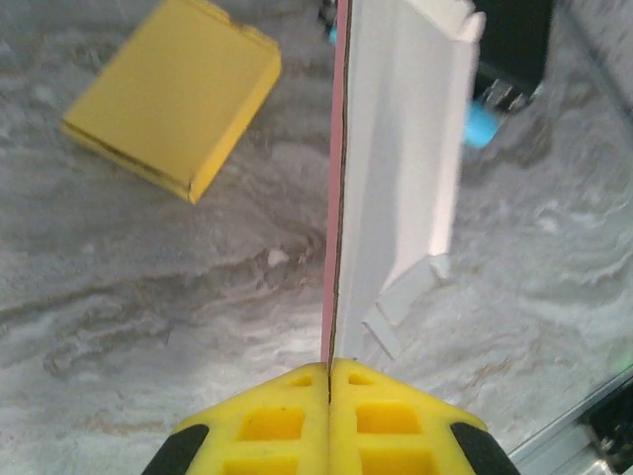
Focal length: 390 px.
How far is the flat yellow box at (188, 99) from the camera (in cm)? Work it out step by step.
Actual size ≈ 14.4 cm
Edges: (117, 52), (241, 134)
Size in pixels = √((241 − 117)² + (134 − 52)²) = 149 px
Depth = focal length × actual size / size in pixels = 390 × 14.4 / 149 = 37.7 cm
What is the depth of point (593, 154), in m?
0.567
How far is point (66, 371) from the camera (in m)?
0.336
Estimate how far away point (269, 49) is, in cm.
43.1
